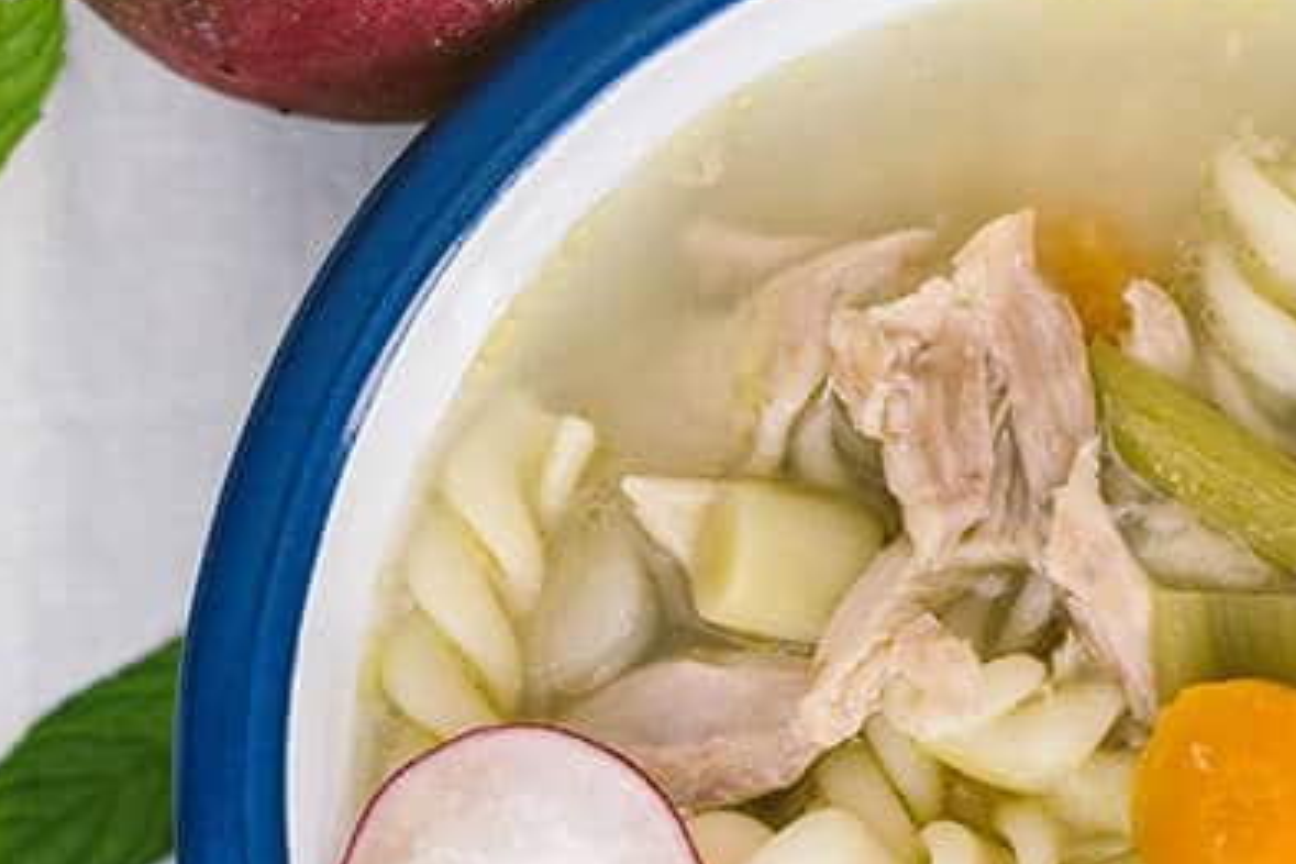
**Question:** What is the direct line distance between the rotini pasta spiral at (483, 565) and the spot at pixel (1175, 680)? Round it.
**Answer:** 2 inches

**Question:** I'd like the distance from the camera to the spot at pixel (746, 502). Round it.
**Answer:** 18 inches

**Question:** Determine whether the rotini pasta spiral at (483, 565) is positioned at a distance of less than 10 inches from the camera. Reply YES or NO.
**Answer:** NO

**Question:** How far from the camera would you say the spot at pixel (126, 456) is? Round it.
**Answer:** 20 inches

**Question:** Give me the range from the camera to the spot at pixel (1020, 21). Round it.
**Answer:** 18 inches

